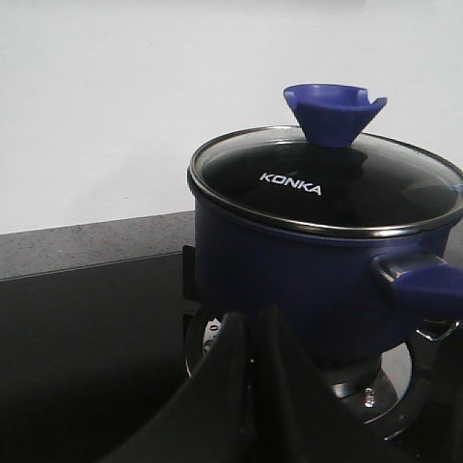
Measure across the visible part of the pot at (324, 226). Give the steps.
True size ≈ 13.6 cm
Edge pixels: (373, 103), (375, 353)
Size in the image = sqrt((375 - 373)^2 + (353 - 103)^2) = 250 px
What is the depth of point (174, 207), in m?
0.556
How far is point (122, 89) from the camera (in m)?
0.478
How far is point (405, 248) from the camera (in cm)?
23.1
